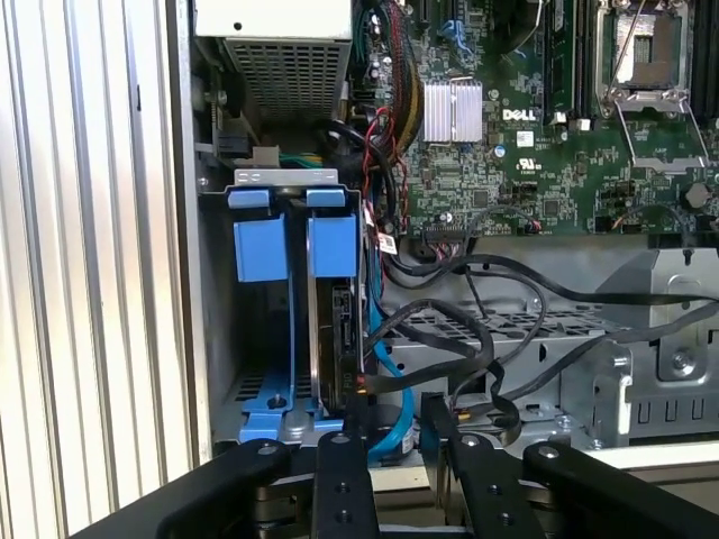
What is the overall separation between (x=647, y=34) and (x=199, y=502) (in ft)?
1.417

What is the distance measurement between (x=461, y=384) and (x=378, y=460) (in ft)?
0.273

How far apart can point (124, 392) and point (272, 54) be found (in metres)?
0.277

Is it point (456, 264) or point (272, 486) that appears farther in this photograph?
point (456, 264)

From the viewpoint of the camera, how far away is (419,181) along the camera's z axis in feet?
1.097

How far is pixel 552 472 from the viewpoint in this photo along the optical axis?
99 millimetres

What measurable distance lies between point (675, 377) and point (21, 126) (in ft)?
1.574

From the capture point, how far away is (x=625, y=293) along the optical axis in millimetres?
296

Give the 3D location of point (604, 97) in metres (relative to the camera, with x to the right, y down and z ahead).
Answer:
(0.193, -0.140, 0.345)

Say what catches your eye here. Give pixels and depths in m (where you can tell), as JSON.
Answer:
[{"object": "blue cable", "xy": [394, 431]}, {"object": "disk", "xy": [336, 326], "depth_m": 0.205}]

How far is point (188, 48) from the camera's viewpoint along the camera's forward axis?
6.69 inches

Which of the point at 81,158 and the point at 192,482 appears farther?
the point at 81,158

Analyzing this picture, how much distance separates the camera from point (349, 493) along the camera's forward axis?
0.290ft

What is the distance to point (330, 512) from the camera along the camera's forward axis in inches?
3.20

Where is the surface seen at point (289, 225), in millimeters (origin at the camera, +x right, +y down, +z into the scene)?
(-32, -23, 205)

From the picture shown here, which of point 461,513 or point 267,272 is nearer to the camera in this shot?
point 461,513

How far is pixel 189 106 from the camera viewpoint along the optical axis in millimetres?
172

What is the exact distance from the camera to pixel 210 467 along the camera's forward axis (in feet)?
0.330
